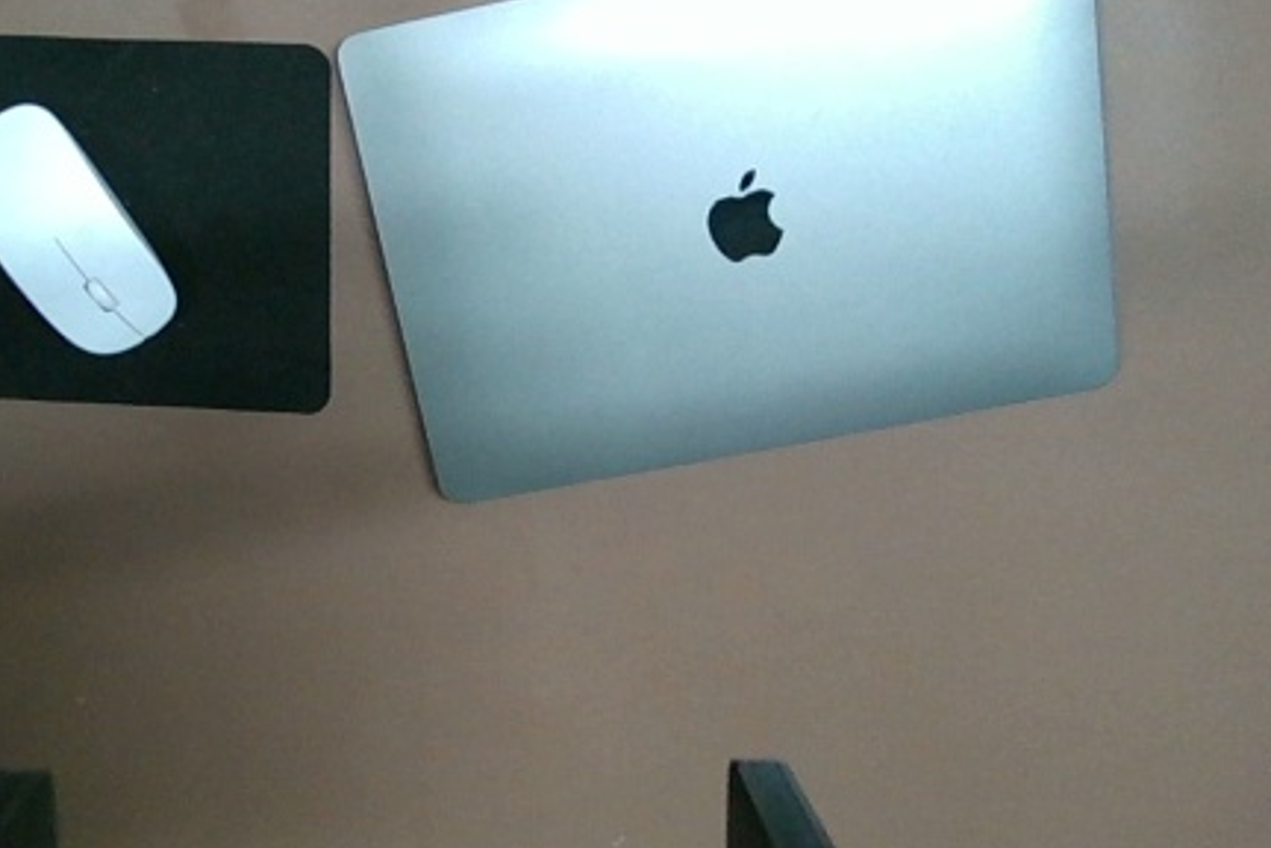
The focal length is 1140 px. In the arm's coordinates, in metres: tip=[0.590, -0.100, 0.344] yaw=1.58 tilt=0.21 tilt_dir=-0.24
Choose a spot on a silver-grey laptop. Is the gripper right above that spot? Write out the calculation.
Silver-grey laptop: at (760, 198)
Spot straight below the gripper: (487, 276)
Error right in the picture ≈ 0.116 m
Error up in the picture ≈ 0.032 m
Picture right, in the arm's axes = (cos(yaw), sin(yaw)) = (cos(1.58), sin(1.58)) = (-0.009, 1.000)
Picture up, in the arm's axes = (-sin(yaw), cos(yaw)) = (-1.000, -0.009)
Move = error right · picture right + error up · picture up = 0.116 · (-0.009, 1.000) + 0.032 · (-1.000, -0.009) = (-0.033, 0.116) m
New position = tip + move = (0.590, -0.100) + (-0.033, 0.116) = (0.557, 0.016) m
Distance to move = √((-0.033)² + 0.116²) = 0.121 m
Lined up (within 0.02 m)? 0.121 ≥ 0.02, so no
